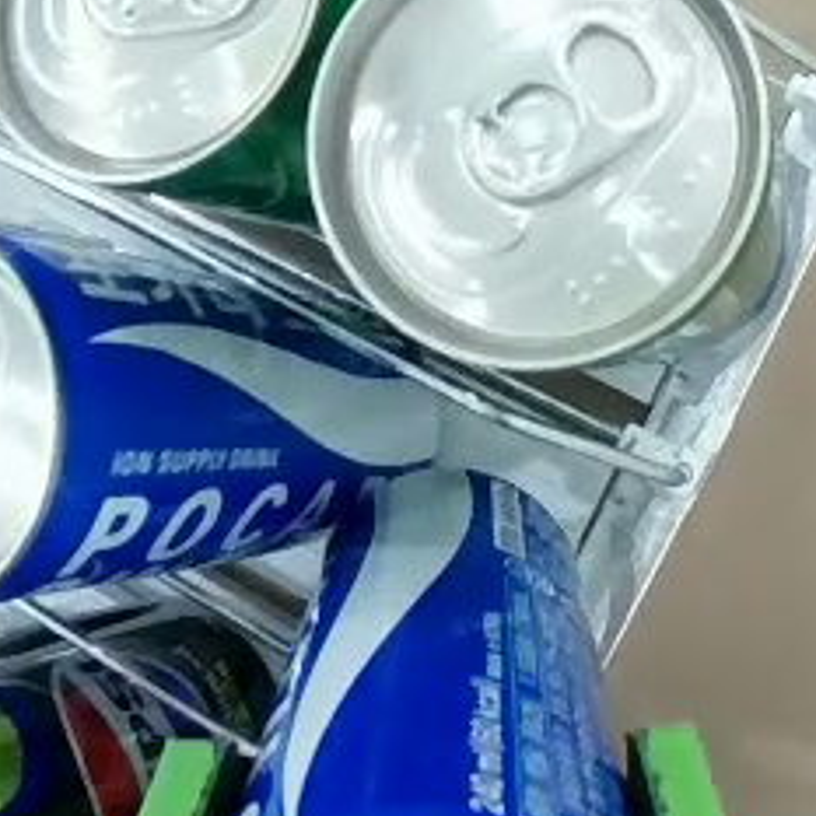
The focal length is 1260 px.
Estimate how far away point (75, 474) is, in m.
0.16
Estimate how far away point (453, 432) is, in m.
0.27
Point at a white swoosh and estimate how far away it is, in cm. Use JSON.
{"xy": [379, 425], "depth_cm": 23.2}
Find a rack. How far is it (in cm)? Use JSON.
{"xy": [621, 443], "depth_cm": 26.8}
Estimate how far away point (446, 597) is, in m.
0.16
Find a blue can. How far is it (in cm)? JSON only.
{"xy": [29, 411], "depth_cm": 15.4}
